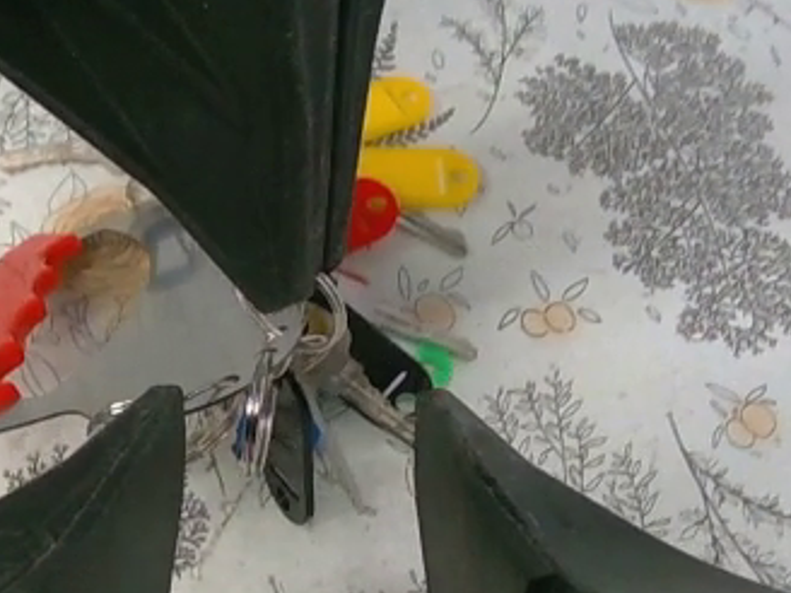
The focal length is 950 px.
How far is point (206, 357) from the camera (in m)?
0.249
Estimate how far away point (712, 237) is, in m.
0.291
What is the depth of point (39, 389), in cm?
25.7
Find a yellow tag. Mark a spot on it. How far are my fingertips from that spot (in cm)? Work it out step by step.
Where the fingertips would meet: pixel (298, 413), depth ~ 14.9 cm
Yellow tag: pixel (430, 177), depth ~ 29.2 cm
Forward = object depth - fingertip depth = 29.2 - 14.9 = 14.3 cm
Right of the fingertips ~ 4.0 cm
Down from the fingertips ~ -5.5 cm
Distance = sqrt(forward**2 + right**2 + down**2) = sqrt(14.3**2 + 4.0**2 + (-5.5)**2) = 15.8 cm
